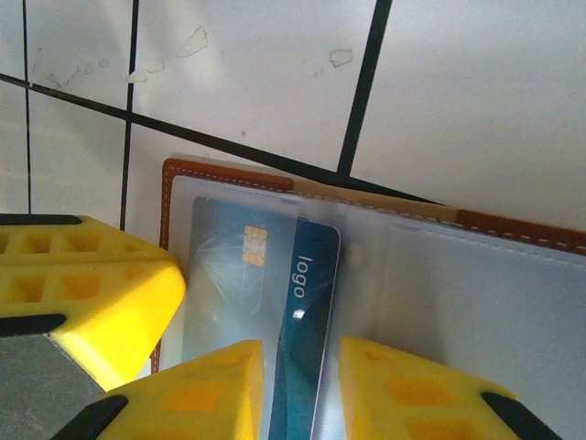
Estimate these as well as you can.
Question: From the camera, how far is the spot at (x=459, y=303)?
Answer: 7.4 cm

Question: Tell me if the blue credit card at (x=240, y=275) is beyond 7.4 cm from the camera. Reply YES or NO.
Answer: YES

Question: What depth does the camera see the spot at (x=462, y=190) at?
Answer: 7.8 cm

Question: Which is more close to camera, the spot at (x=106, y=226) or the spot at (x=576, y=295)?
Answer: the spot at (x=576, y=295)

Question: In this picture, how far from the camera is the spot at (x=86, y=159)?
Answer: 17.0 cm

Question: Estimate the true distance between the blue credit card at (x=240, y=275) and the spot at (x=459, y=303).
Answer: 6.2 cm

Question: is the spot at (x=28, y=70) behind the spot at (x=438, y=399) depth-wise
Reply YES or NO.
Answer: YES

